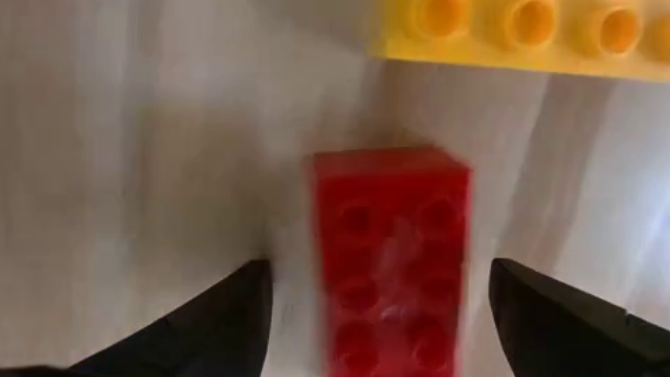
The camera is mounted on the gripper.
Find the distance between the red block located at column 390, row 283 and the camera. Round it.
9cm
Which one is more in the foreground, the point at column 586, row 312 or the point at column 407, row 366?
the point at column 586, row 312
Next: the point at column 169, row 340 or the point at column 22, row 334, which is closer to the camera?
the point at column 169, row 340
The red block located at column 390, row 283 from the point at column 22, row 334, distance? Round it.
9cm
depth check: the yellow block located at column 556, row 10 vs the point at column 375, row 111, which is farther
the point at column 375, row 111
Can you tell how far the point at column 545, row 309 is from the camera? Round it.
8cm
